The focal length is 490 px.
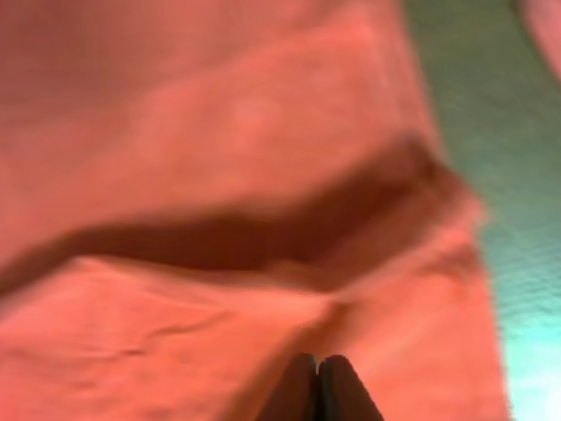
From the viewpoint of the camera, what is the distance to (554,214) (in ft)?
0.63

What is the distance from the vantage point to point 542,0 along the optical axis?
170mm

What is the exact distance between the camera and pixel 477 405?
0.20m

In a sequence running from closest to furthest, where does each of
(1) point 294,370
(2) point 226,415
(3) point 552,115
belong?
(1) point 294,370
(3) point 552,115
(2) point 226,415

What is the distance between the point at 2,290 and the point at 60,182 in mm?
53

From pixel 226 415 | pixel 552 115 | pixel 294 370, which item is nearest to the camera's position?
pixel 294 370

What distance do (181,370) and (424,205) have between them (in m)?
0.12

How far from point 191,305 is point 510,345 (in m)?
0.14

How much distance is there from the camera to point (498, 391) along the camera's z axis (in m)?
0.20

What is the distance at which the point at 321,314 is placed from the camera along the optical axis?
0.20m

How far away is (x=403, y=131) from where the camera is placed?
7.47 inches

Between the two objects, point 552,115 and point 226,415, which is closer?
point 552,115

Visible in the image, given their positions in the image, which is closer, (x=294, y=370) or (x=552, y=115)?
(x=294, y=370)

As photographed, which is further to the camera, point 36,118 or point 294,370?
point 36,118

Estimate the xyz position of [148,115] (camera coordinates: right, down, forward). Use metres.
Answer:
(-0.052, -0.038, 0.196)

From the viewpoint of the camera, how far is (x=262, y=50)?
0.19 meters

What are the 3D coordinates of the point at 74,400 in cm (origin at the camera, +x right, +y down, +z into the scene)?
(-8.8, 8.2, 21.7)

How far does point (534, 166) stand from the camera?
18.9 cm

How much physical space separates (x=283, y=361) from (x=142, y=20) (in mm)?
148

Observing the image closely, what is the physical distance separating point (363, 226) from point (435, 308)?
0.04 m

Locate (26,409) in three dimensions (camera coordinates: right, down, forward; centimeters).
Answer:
(-10.9, 8.6, 22.0)

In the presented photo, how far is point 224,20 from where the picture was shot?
0.19 meters

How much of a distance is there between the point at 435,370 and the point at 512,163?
0.300 ft
